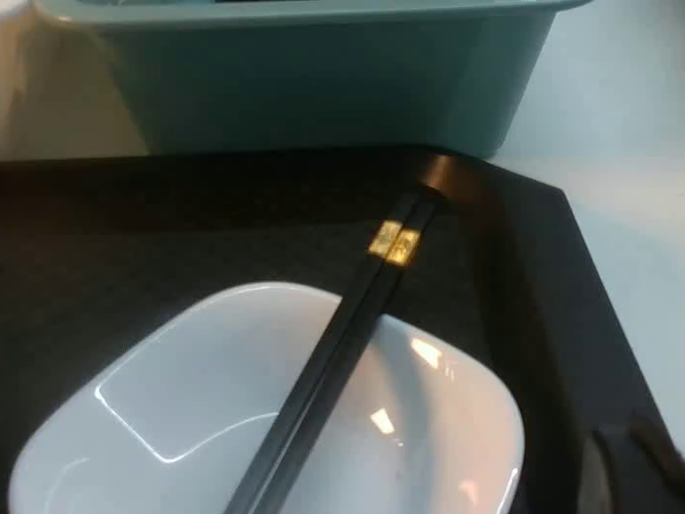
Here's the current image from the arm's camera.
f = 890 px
### In three-dimensional space, how far apart are the point at (596,65) and the point at (165,181)?
About 26.3 cm.

### How far is the point at (134,31) from the point at (299,192)?
About 10.4 cm.

### Depth estimate for the point at (596,65), please.
About 51.7 cm.

### At what distance from the camera does the point at (343,279) appear?
About 36.7 cm.

### Quick one: the point at (595,276) nearer the lens than the point at (165,181)?
Yep.

### How far off is the point at (299,192) from whoever took this picture?
About 41.5 cm.

### Could you estimate how far the point at (134,31) is from the camera?
About 35.8 cm.

### Need depth of the point at (570,210) from the camera.
About 35.2 cm.

